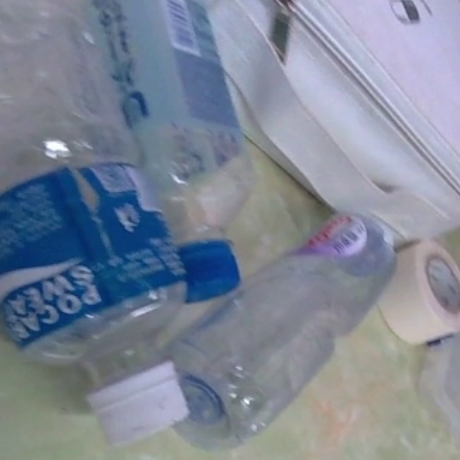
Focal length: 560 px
The blue label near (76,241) vs the white cap near (138,405): smaller in real life is the white cap.
If the blue cap near (210,263) were picked up and set down at the blue label, it would have traveled across the image to the left.
toward the white cap near (138,405), the camera-relative depth direction for the small tape roll: closer
In this shot, the vertical image direction of the small tape roll with respect to the white cap near (138,405) is up.
For the white cap near (138,405) to get to the blue cap near (210,263), it must be dragged across the image to the right.
To be horizontally centred in the photo, the small tape roll would need to move left.
